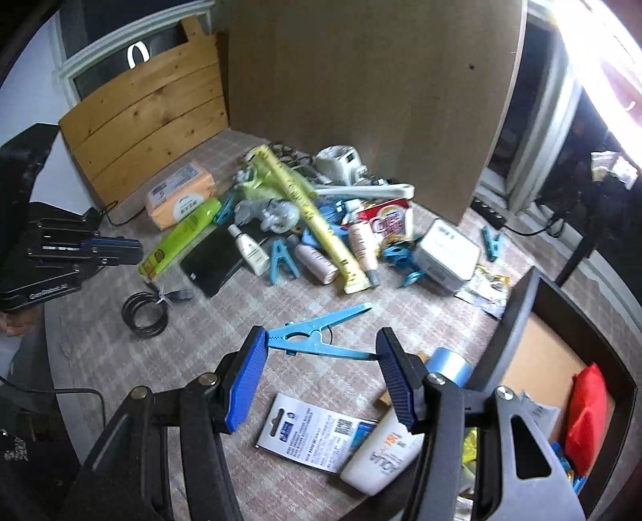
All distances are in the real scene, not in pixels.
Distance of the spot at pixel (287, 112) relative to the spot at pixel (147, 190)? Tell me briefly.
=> Estimated: 331 mm.
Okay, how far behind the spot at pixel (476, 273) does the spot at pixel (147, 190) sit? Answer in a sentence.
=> It's 161 mm farther away.
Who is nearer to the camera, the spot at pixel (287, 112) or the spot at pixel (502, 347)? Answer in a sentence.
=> The spot at pixel (502, 347) is closer to the camera.
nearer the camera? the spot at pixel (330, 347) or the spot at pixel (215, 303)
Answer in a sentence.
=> It's the spot at pixel (330, 347).
